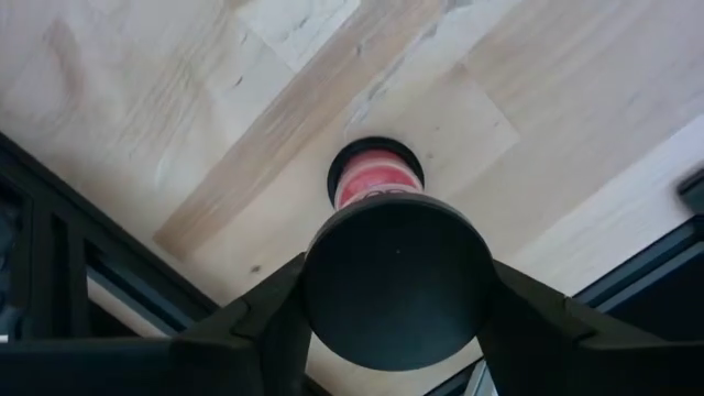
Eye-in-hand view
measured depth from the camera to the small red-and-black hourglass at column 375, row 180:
13.8 cm
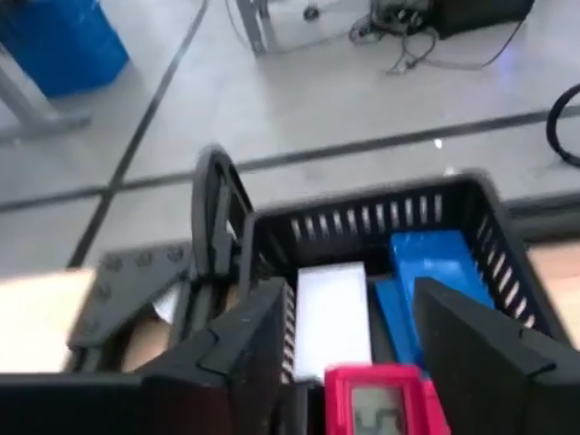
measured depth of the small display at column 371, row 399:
13.6 cm
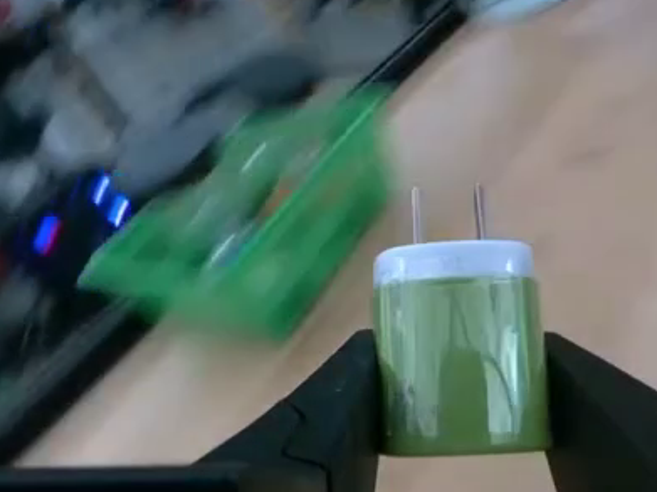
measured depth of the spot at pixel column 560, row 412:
8.3 cm
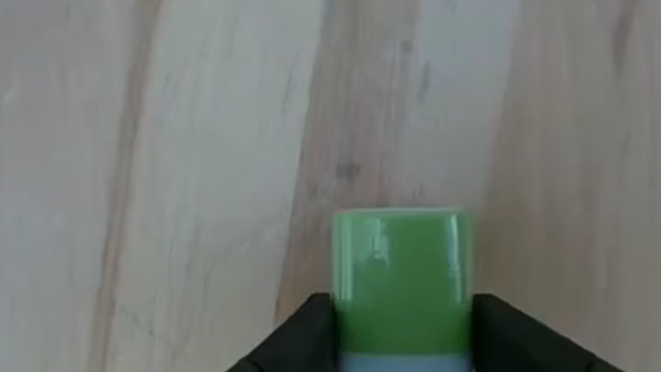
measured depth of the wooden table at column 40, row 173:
13.1 cm
